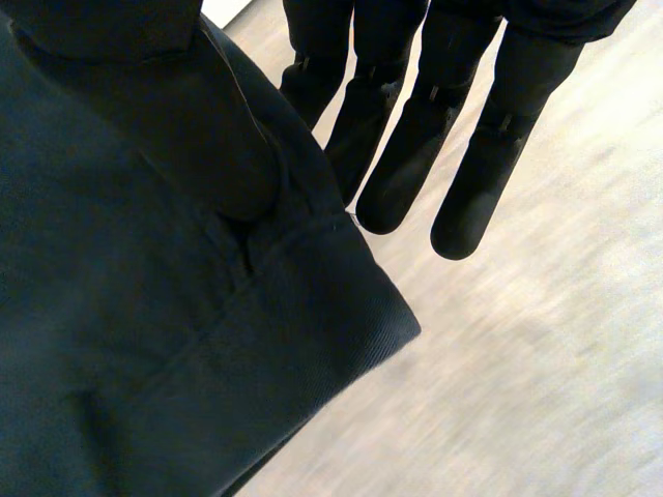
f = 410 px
Any idea how far point (497,233) is from point (577,351)?
A. 0.429 meters B. 0.296 meters C. 0.204 meters
Answer: C. 0.204 meters
Estimate the distance between the camera and point (427,315).
A. 1.117 meters B. 0.214 meters C. 0.644 meters D. 0.372 meters
Answer: C. 0.644 meters
Guess how far point (516,426) is from the lens.
A. 0.332 meters B. 0.581 meters
Answer: B. 0.581 meters
depth of point (482,454)
A. 0.389 meters B. 0.260 meters C. 0.173 meters D. 0.583 meters
Answer: D. 0.583 meters
